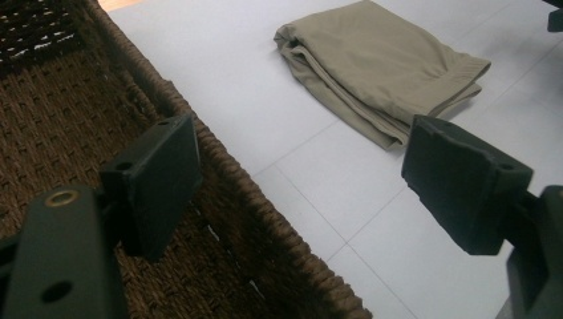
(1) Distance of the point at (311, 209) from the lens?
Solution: 24.1 cm
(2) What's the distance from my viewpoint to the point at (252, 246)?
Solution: 14.2 cm
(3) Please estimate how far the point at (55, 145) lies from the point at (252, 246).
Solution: 21.8 cm
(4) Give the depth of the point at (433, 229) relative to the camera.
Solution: 24.2 cm
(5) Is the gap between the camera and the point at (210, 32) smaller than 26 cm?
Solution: no
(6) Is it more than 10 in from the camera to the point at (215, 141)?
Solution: no
